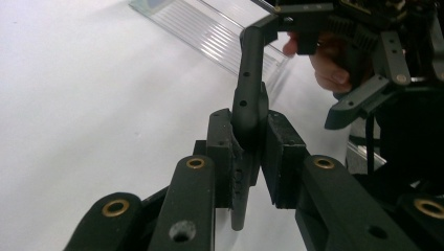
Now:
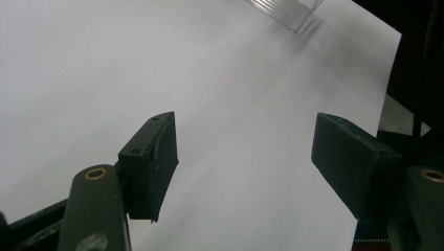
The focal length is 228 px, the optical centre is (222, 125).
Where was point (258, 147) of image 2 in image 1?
[231, 233]
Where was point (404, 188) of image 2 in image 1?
on the gripper
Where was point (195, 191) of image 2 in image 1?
out of view
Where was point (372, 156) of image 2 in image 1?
on the gripper
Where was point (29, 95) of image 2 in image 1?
[0, 226]
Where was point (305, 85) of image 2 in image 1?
hidden
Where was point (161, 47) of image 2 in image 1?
[133, 137]
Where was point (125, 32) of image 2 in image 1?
[95, 126]
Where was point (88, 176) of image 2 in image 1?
on the gripper
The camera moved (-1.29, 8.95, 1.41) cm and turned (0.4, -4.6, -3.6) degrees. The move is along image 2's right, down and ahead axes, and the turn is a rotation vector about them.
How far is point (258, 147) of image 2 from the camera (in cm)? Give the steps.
Match in image 1: (231, 233)
Lens distortion: small
Corrected for the turn = (231, 233) rotated by (-0.4, 4.6, 3.6) degrees = (243, 236)
Parallax in y = 236 - 147 = 89 px
Pixels from centre = 236 - 125 = 111 px
Depth = (focal length * move down - pixels from centre * move ahead) / parallax = (228 * 8.95 - 111 * 1.41) / 89 = (2040.6 - 156.51) / 89 = 1884.09 / 89 = 21.2 cm
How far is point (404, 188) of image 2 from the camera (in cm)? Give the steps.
Match in image 1: it moves with the camera, so can't triangulate
Depth by eye ~ 6.6 cm
